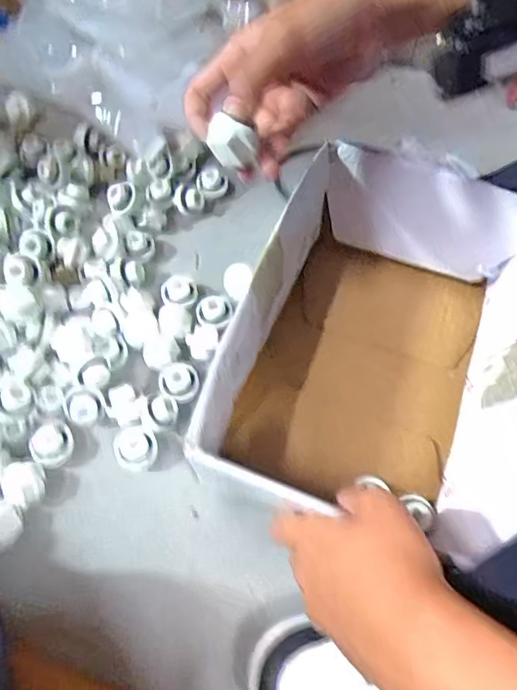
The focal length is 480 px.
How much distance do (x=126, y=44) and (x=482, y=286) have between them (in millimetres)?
463

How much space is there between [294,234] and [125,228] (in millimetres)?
167

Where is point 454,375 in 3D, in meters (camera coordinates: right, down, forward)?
(0.173, 0.027, 0.426)

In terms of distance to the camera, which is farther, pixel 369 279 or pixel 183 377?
pixel 369 279

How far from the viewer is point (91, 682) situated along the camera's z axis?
321 mm

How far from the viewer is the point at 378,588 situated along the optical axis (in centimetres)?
20.8

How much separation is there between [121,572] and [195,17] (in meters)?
0.576

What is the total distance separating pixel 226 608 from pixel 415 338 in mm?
277

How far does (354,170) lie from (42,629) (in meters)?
0.419

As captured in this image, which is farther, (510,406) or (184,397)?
(184,397)

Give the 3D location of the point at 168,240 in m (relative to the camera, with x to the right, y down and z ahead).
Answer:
(-0.092, -0.107, 0.495)

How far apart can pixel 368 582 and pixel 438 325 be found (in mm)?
294

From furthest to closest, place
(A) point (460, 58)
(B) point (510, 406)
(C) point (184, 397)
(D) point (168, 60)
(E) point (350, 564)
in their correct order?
(D) point (168, 60) > (C) point (184, 397) > (B) point (510, 406) > (A) point (460, 58) > (E) point (350, 564)

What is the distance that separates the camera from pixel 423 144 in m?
0.547

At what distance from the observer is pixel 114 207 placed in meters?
0.464

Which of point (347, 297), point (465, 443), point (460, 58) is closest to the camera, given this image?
point (460, 58)

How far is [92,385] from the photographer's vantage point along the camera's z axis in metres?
0.396

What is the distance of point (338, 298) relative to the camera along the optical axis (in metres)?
0.453

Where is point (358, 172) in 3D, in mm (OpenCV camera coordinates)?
(83, -143, 399)

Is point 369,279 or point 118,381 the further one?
point 369,279

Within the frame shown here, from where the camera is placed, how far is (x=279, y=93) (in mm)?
300

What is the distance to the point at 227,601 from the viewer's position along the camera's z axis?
1.168 feet

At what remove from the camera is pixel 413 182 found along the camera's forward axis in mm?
400
